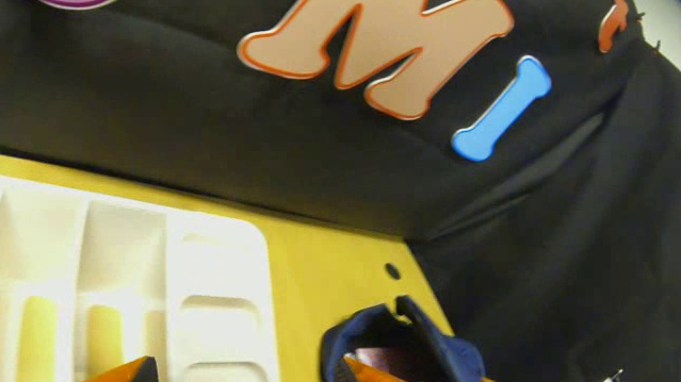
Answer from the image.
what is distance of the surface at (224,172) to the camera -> 520 millimetres
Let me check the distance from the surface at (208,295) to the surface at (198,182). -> 310 millimetres
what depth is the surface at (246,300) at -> 286 millimetres
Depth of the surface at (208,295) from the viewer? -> 264 millimetres
